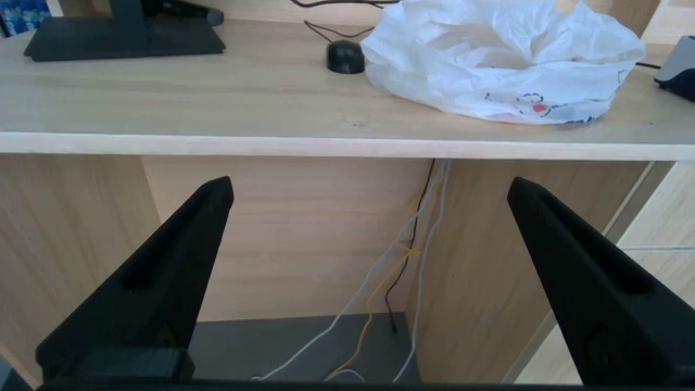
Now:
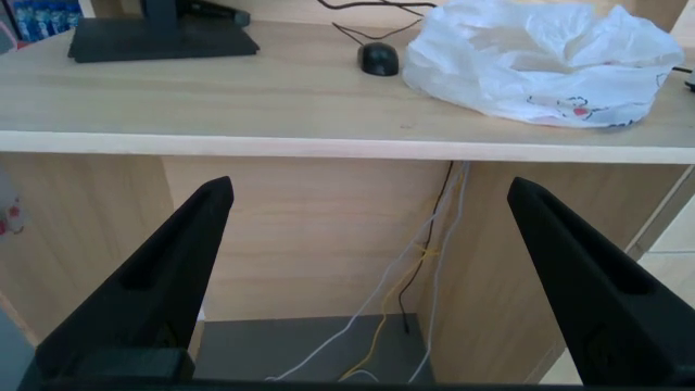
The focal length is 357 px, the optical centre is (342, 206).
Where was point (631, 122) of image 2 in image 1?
[590, 118]
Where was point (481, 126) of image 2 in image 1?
[437, 123]
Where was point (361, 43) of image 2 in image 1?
[330, 41]
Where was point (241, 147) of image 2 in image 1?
[188, 146]
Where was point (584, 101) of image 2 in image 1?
[540, 98]
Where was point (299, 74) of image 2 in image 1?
[262, 72]
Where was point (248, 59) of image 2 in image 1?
[214, 57]
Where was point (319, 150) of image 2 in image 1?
[267, 148]
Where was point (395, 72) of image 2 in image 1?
[361, 70]
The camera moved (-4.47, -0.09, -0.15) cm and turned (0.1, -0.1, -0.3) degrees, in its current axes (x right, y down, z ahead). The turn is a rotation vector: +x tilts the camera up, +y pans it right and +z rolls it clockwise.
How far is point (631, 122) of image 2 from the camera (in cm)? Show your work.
Same point in image 1: (590, 118)
Lens distortion: small
Without the rotation = (590, 118) rotated by (-0.1, 0.1, 0.3) degrees = (591, 120)
Shift in x = 591 - 631 = -40 px
Pixels from centre = 591 - 342 = 249 px
Depth = (focal length * move right - pixels from centre * move ahead) / shift = (357 * (-4.47) - 249 * (-0.15)) / (-40) = (-1595.79 - (-37.35)) / (-40) = -1558.44 / (-40) = 39.0 cm
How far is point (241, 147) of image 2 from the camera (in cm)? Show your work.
Same point in image 1: (188, 146)
Lens distortion: small
Without the rotation = (188, 146) rotated by (-0.1, 0.1, 0.3) degrees = (189, 146)
Shift in x = 189 - 241 = -52 px
Pixels from centre = 189 - 342 = -153 px
Depth = (focal length * move right - pixels from centre * move ahead) / shift = (357 * (-4.47) - (-153) * (-0.15)) / (-52) = (-1595.79 - 22.95) / (-52) = -1618.74 / (-52) = 31.1 cm
